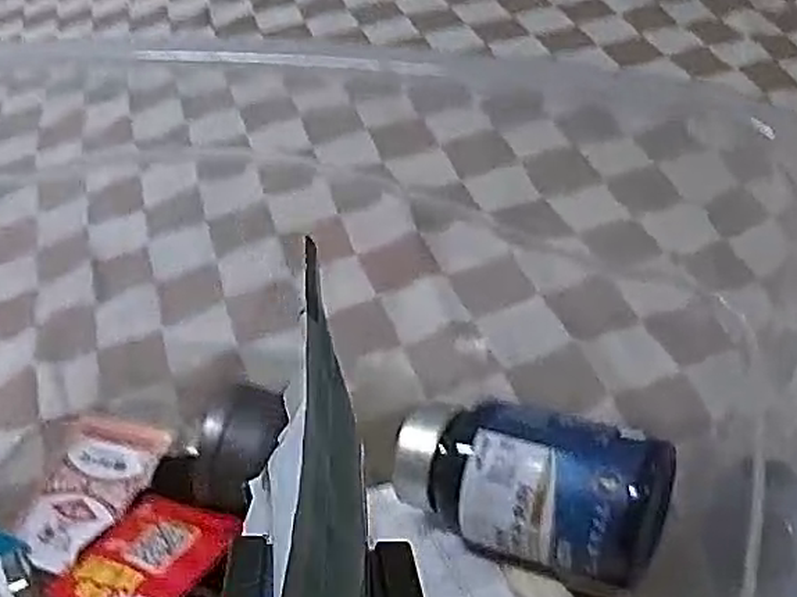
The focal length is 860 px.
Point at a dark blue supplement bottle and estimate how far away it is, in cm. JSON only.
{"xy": [547, 492], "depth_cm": 25.6}
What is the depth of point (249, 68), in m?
0.26
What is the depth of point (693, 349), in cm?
38.8
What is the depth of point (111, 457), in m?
0.39
